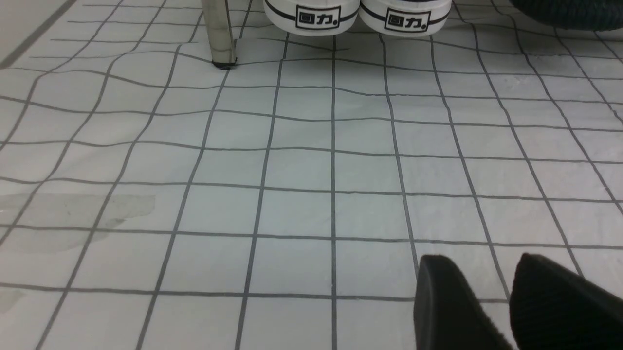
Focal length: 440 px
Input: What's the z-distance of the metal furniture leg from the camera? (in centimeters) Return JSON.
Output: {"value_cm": 32.9}
